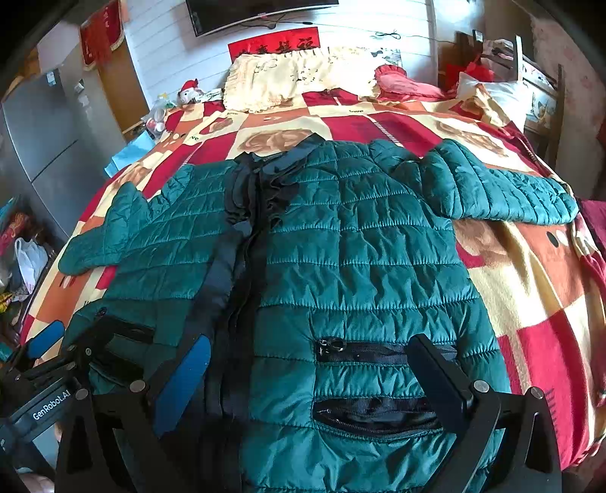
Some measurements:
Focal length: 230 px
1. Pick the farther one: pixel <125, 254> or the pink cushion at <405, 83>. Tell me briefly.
The pink cushion at <405, 83> is further away.
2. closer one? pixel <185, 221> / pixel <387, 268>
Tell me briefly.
Pixel <387, 268>, it seems.
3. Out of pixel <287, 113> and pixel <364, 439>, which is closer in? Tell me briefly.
Pixel <364, 439> is closest.
